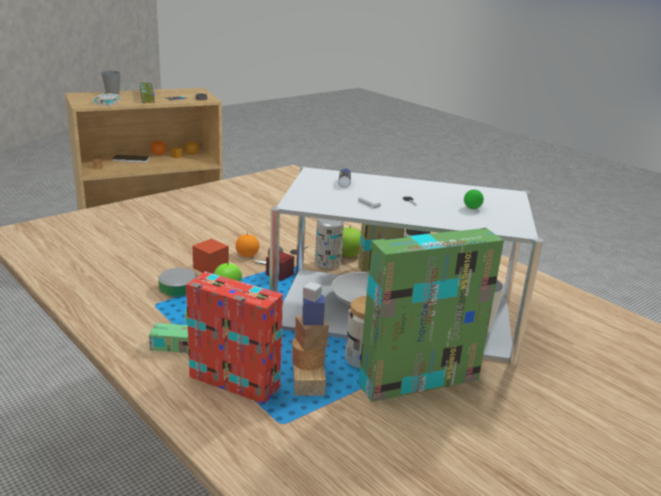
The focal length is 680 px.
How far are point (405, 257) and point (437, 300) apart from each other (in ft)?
0.381

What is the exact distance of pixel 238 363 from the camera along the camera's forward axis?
1.171 metres

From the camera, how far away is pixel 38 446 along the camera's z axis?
7.215ft

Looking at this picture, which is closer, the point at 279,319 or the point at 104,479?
the point at 279,319

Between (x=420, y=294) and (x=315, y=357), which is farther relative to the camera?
(x=315, y=357)

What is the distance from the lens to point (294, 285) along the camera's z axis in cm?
155.9

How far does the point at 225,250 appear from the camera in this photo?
1.611m

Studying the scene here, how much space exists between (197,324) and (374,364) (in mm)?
316

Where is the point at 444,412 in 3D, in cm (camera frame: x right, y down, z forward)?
(20.1, 28.8, 119.1)

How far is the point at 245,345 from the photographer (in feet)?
3.766

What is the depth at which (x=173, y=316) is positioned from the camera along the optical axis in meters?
1.427

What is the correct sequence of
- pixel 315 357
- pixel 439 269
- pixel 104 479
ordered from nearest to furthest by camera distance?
1. pixel 439 269
2. pixel 315 357
3. pixel 104 479

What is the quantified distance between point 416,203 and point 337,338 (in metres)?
0.316

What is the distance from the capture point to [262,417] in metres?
1.149

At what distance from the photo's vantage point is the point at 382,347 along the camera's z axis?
3.798 ft

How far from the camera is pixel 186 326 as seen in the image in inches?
52.30

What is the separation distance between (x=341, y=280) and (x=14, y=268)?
76.5cm

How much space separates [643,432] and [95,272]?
119.6 centimetres

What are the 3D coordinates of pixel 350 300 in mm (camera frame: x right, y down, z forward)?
(45, 116, 1502)

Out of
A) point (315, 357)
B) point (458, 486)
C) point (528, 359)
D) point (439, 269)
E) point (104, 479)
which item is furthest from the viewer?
point (104, 479)

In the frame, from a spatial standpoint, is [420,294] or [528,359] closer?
[420,294]

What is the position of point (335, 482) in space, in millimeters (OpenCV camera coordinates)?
(7, 354, 1024)

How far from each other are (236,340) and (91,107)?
1894 millimetres
